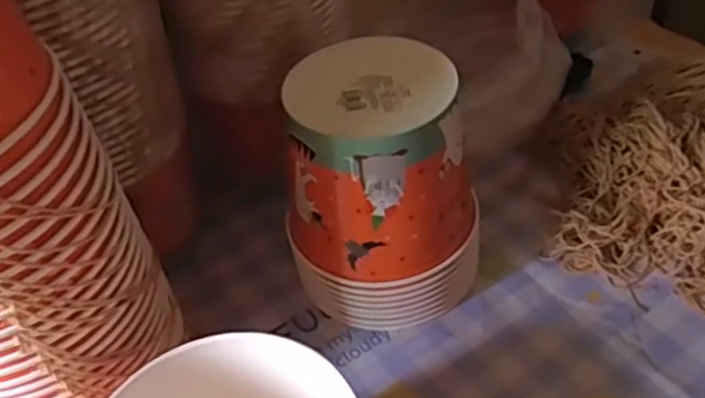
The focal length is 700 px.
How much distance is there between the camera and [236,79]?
607 mm

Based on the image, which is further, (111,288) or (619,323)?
(619,323)

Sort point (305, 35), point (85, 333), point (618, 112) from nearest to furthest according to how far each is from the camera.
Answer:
1. point (85, 333)
2. point (305, 35)
3. point (618, 112)

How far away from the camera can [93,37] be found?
1.575 feet

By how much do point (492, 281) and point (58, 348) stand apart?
36.3 centimetres

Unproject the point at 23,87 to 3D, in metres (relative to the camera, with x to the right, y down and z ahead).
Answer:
(-0.167, -0.057, 0.355)

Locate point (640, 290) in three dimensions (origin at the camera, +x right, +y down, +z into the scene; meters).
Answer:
(0.247, 0.078, 0.600)

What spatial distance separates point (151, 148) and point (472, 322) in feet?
0.979

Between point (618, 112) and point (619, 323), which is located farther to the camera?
point (618, 112)

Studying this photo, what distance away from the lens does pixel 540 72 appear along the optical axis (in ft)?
2.206

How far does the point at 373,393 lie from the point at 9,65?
35.2 cm

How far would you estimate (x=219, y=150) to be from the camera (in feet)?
2.188

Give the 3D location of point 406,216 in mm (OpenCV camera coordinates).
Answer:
(40, 13, 517)

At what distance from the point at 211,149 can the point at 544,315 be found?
0.338 meters

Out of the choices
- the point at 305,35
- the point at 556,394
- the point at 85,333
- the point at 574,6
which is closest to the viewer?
the point at 85,333

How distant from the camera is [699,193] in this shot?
62.2 centimetres

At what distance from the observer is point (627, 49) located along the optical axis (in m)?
0.874

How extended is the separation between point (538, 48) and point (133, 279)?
43.8cm

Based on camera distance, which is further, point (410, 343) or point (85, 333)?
point (410, 343)

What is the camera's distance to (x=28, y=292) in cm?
38.1

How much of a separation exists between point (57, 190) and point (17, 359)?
0.105m

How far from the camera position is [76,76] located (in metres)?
0.484

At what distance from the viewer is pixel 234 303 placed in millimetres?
634
